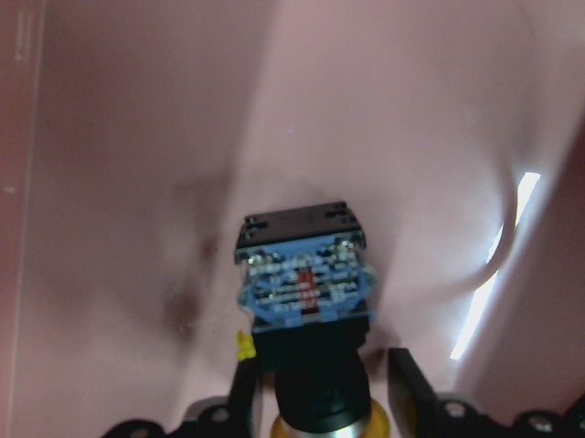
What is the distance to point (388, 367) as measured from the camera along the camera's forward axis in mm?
155

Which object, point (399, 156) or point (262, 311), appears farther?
point (399, 156)

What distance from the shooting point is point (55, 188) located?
0.127m

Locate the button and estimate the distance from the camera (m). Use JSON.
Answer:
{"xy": [306, 293], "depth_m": 0.109}

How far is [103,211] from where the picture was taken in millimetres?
130

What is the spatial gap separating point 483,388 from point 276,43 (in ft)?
0.469

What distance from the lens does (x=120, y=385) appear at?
0.495 feet

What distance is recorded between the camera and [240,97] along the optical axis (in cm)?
12.2

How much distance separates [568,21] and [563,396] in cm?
13.6

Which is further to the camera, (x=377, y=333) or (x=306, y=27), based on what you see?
(x=377, y=333)

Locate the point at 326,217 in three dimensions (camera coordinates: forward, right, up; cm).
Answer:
(11.9, 0.9, 0.1)

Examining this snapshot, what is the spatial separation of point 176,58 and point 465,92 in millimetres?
84

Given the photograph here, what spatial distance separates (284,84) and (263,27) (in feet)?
0.052

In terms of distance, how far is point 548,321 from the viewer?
0.152 metres

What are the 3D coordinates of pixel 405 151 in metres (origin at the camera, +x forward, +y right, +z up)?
(0.129, 0.034, 0.021)

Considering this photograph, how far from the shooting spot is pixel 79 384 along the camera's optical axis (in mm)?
150

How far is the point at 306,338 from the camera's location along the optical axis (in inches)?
4.44
